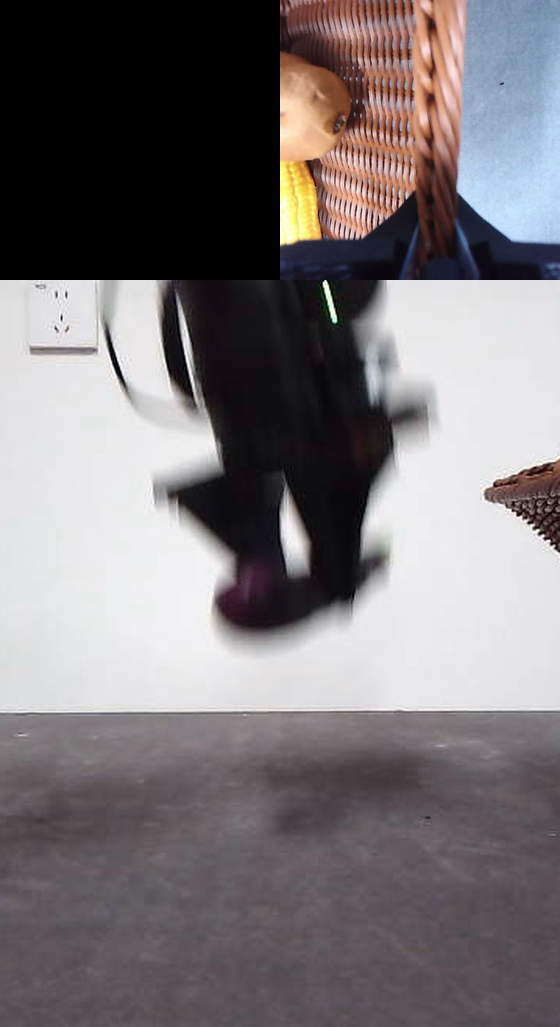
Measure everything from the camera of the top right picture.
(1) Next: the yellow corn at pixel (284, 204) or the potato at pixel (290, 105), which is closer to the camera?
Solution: The potato, I think.
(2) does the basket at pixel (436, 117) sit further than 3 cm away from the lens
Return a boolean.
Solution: True
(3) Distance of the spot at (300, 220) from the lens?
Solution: Depth: 21.1 cm.
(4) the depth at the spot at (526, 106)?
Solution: 30.4 cm from the camera.
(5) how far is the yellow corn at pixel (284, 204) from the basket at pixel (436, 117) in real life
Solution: They're about 17.0 cm apart.
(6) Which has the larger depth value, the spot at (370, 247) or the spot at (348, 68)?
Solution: Probably the spot at (348, 68).
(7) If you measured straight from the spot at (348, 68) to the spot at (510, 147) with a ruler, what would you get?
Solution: Looks like 21.0 cm.
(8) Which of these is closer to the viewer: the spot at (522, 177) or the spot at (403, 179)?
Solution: Pretty sure it's the spot at (403, 179).
